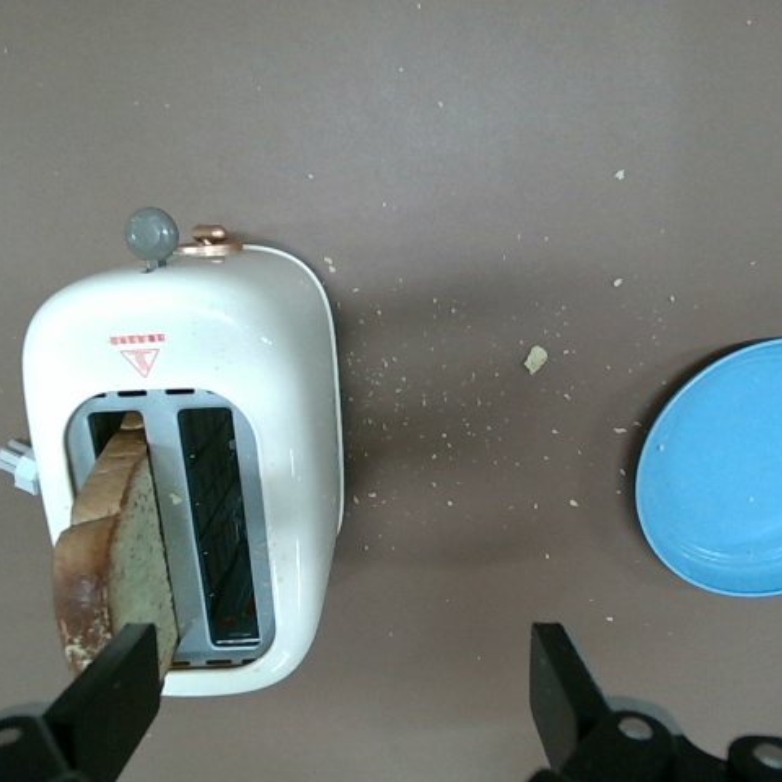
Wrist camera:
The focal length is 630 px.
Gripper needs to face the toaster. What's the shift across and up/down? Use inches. Left 2.7 inches, up 3.1 inches.
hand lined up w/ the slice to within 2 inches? No.
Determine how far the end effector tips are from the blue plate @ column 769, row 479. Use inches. ~16.5 inches.
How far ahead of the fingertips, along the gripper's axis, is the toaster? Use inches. ~4.6 inches.
